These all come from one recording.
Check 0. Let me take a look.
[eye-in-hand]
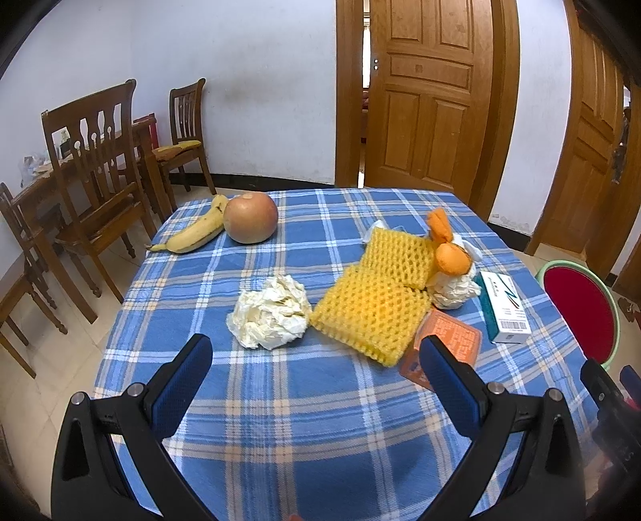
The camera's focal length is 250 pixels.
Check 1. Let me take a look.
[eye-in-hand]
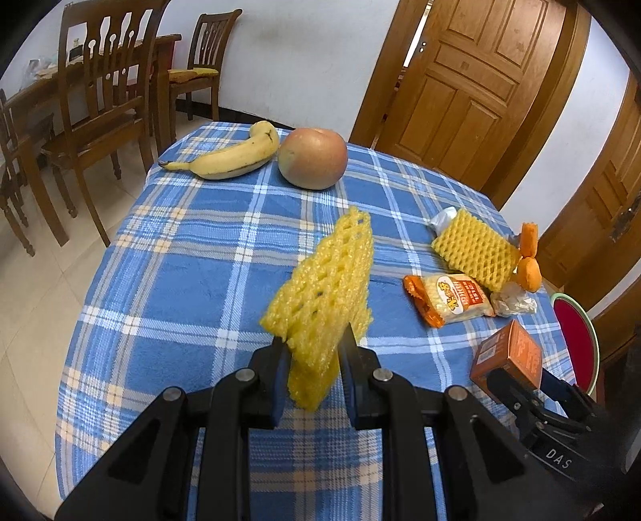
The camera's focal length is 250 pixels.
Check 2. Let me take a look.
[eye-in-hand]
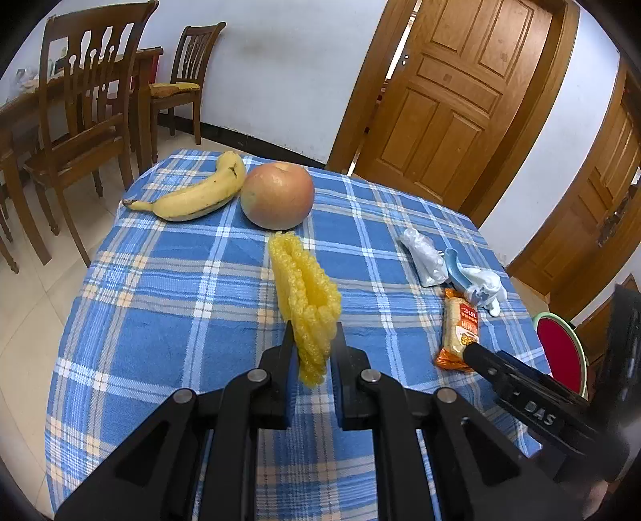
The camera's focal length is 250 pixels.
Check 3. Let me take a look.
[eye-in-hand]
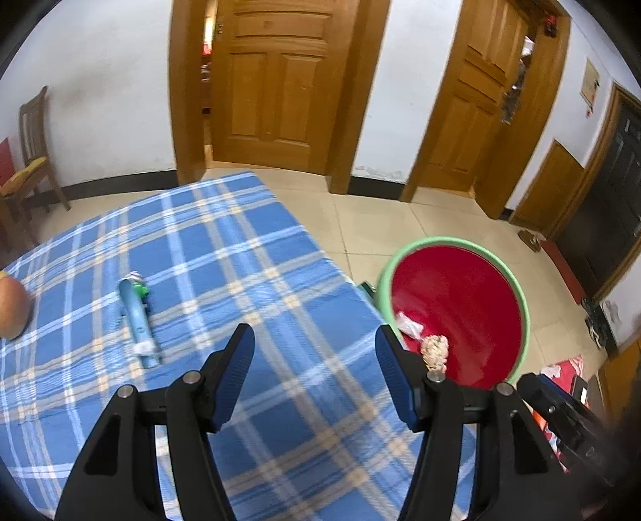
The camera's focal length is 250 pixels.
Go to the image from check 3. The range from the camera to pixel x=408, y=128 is 1096 millimeters.
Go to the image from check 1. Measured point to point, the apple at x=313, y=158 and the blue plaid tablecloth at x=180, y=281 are 151 millimeters apart.
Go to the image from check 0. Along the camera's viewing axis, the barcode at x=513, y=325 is 184 millimeters out.
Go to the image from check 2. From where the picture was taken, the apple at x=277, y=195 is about 202 millimeters away.
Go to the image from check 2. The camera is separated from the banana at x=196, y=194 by 201 millimeters.
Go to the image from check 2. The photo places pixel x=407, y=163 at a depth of 1451 millimeters.
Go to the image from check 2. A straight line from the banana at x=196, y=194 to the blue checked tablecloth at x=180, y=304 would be 103 millimeters long.
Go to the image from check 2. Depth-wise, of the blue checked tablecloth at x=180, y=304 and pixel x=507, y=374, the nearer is pixel x=507, y=374.
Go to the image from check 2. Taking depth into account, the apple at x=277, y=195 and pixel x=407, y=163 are 1525 millimeters apart.
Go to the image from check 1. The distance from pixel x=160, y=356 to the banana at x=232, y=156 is 184 millimeters.
